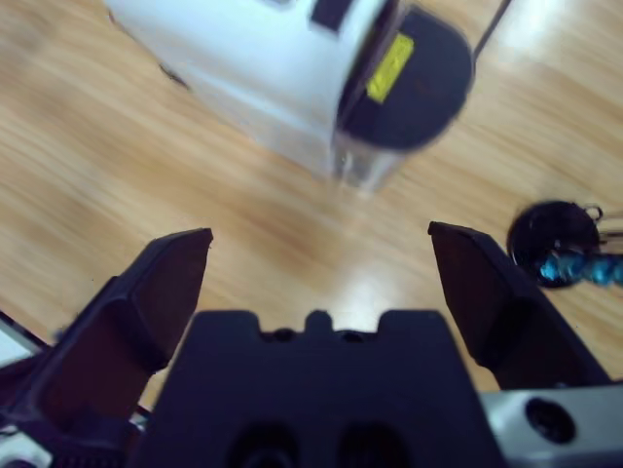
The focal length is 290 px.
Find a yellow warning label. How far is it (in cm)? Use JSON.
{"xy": [399, 54], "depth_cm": 19.9}
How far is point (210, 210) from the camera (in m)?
0.375
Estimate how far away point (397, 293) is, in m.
0.366
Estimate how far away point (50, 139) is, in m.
0.384
